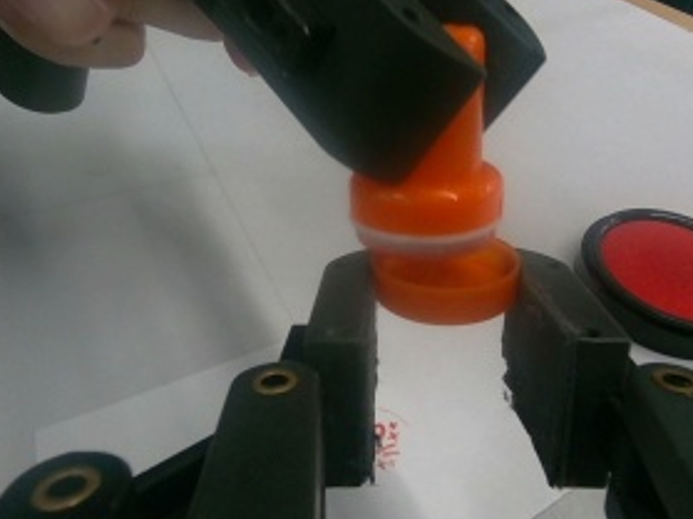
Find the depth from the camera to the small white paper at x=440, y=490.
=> 142 millimetres.
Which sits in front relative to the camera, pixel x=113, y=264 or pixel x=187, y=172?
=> Pixel x=113, y=264.
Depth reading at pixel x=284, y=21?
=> 77 millimetres.
